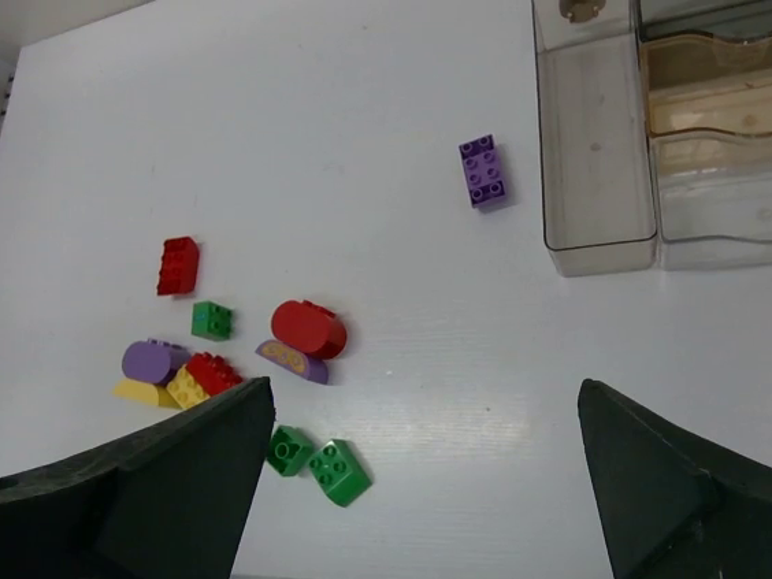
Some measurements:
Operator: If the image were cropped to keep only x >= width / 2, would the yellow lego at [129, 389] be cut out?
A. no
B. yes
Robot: B. yes
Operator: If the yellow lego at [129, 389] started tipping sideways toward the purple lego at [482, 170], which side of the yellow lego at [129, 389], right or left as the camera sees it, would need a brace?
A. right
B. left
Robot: A. right
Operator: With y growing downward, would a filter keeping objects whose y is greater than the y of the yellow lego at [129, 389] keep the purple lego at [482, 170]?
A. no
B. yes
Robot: A. no
